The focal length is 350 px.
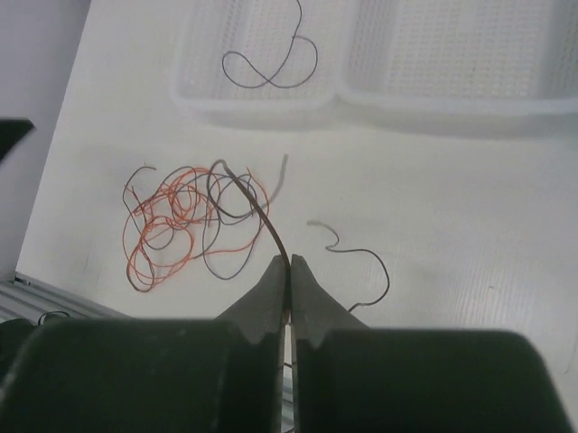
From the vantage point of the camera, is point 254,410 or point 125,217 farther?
point 125,217

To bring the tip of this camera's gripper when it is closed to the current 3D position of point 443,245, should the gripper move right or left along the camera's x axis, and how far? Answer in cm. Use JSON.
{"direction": "right", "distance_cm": 19.4}

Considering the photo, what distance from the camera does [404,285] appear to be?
0.449 metres

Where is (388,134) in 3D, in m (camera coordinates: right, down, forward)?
(0.137, -0.120, 0.489)

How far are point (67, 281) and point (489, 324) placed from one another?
72.6 cm

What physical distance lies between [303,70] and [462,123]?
0.249 m

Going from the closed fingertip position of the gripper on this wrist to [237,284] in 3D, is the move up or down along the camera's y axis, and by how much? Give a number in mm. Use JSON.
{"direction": "down", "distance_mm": 80}

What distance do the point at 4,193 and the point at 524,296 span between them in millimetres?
972

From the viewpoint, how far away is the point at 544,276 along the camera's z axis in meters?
0.394

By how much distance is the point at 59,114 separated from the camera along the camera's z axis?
0.784 m

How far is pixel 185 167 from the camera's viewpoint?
61.6cm

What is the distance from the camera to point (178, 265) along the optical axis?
588mm

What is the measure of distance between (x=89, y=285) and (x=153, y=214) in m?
0.193

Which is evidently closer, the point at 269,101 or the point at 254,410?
the point at 254,410

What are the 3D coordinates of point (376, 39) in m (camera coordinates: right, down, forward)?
(0.116, -0.245, 0.470)

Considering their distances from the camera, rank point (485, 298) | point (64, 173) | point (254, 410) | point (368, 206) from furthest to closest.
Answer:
point (64, 173), point (368, 206), point (485, 298), point (254, 410)

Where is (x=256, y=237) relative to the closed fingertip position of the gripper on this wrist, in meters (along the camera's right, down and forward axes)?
(-0.051, 0.008, 0.392)

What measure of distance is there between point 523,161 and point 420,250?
0.161 metres

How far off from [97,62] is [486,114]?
77.8 centimetres

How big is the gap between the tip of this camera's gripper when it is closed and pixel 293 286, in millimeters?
46

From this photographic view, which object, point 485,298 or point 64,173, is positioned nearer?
point 485,298

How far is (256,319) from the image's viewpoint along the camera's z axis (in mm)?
77

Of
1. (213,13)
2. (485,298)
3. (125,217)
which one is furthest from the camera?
(125,217)

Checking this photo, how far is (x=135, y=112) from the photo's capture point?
0.687m

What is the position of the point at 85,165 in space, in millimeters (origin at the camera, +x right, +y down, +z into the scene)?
(-421, -115, 719)

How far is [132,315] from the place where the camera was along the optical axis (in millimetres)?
609

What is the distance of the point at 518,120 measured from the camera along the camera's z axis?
0.428 m
